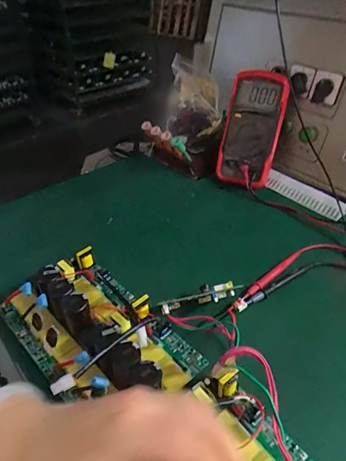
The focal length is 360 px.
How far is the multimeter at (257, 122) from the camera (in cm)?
63.6
